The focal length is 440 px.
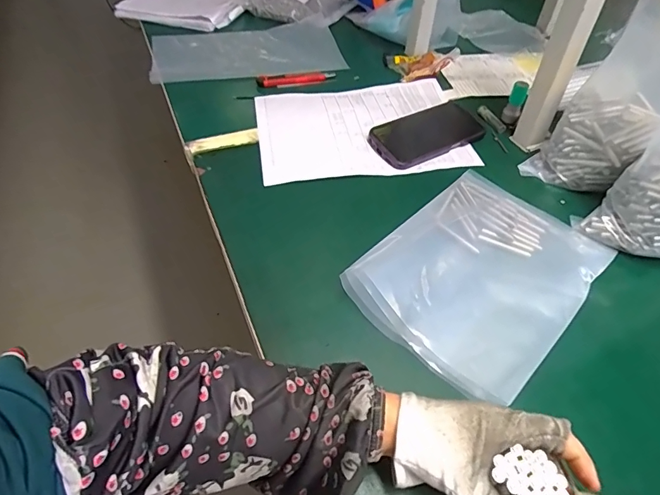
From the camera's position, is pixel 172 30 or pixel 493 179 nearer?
pixel 493 179

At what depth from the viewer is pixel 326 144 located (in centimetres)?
59.4

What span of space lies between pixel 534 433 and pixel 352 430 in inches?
4.65

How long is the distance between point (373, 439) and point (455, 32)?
79.2cm

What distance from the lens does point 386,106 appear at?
67.6 centimetres

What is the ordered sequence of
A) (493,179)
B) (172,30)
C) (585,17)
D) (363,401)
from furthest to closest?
(172,30) → (493,179) → (585,17) → (363,401)

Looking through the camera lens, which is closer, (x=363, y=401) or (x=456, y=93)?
(x=363, y=401)

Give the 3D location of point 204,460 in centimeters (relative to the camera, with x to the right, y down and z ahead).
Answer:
(-8.2, 13.9, 29.8)

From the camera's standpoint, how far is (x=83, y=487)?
0.818 feet

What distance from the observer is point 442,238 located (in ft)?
1.565

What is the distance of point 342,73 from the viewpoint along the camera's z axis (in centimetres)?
75.5

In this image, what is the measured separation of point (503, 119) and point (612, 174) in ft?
0.655

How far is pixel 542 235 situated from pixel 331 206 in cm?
25.9

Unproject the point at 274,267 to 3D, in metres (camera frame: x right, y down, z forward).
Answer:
(-0.078, 0.028, 0.635)

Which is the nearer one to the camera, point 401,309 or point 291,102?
point 401,309

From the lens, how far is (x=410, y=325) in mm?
402

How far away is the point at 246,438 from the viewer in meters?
0.299

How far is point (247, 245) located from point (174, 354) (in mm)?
296

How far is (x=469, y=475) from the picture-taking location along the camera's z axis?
0.934 feet

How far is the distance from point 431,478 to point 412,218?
0.271 meters

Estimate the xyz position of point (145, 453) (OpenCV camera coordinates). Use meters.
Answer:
(-0.115, 0.128, 0.284)

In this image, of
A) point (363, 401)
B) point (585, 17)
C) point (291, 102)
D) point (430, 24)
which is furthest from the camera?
point (430, 24)

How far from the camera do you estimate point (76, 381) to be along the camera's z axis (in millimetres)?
260
